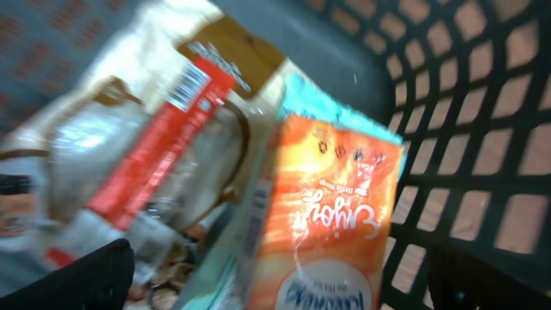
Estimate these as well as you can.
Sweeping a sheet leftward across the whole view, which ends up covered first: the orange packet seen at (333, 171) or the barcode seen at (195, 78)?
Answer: the orange packet
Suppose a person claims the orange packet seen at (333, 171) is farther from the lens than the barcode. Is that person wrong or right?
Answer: wrong
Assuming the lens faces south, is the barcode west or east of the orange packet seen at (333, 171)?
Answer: east
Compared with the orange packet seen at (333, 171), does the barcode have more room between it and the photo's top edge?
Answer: no
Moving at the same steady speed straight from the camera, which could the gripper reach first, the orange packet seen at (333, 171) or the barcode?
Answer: the orange packet
